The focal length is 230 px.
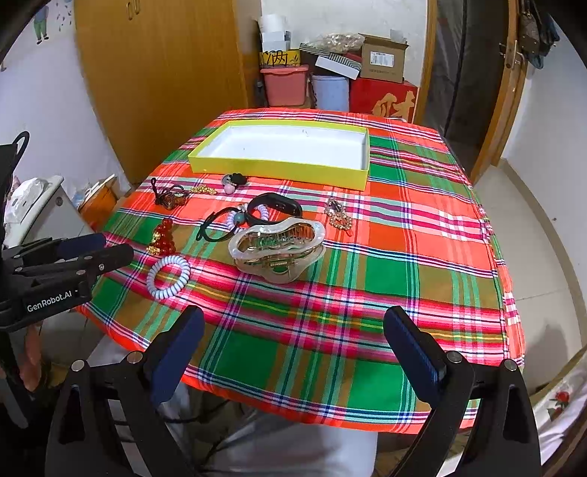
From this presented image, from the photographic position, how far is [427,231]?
0.25 meters

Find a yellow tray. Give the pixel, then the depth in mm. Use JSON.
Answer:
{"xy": [279, 168], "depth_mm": 306}

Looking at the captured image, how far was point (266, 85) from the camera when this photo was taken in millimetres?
915

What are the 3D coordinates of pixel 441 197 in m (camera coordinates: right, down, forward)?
(0.219, -0.062, 0.286)

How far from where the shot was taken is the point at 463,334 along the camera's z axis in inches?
6.53

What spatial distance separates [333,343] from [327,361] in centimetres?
1.7

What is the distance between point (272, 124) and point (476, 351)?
0.47 m

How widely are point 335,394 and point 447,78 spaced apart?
78.33 inches

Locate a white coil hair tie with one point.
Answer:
(169, 277)

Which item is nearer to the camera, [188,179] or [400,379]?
[400,379]

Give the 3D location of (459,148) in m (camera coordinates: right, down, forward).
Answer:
(1.396, -0.765, 1.454)

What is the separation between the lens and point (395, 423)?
123mm

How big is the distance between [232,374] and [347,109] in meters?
1.27

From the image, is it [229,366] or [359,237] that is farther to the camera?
[359,237]

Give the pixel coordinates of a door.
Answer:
(477, 88)

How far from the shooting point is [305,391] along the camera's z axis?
0.15 m

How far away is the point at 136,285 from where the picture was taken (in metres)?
0.22

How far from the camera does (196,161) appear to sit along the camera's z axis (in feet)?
1.08

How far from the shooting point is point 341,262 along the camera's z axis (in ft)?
0.75

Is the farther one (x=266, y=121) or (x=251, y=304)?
(x=266, y=121)
